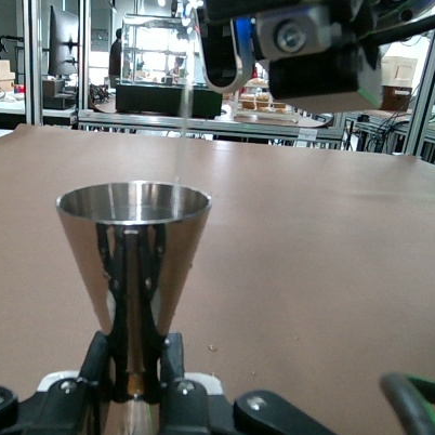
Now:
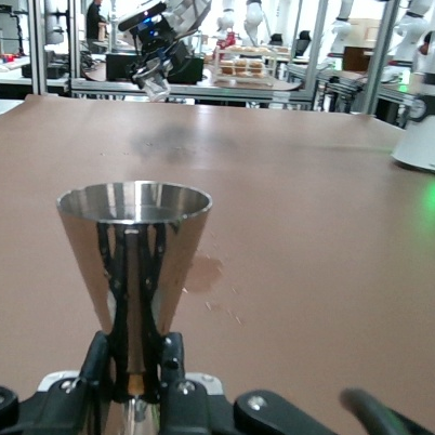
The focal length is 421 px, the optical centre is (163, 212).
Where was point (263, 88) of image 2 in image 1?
[287, 124]
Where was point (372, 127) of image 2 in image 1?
[419, 169]
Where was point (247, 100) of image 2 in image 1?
[269, 136]
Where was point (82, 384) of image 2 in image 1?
on the gripper
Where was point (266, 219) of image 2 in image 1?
[297, 314]
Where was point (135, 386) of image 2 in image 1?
moved
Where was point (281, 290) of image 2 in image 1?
out of view
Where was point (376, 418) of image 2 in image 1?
on the gripper
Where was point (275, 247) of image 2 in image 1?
[314, 378]
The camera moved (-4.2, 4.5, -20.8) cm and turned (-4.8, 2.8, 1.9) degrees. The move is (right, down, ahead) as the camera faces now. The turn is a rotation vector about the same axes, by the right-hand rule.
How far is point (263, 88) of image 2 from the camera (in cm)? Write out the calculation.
Match in image 1: (287, 124)
Lens distortion: small
With the camera's turn undone = (287, 124) rotated by (4.8, -2.8, -1.9) degrees = (264, 84)
Disparity in y = 84 - 88 = -4 px, too small to triangulate
Depth ≈ 209.7 cm
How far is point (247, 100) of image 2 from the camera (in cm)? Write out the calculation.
Match in image 1: (269, 136)
Lens distortion: small
With the camera's turn undone = (269, 136) rotated by (4.8, -2.8, -1.9) degrees = (246, 97)
Disparity in y = 97 - 100 = -3 px, too small to triangulate
Depth ≈ 206.0 cm
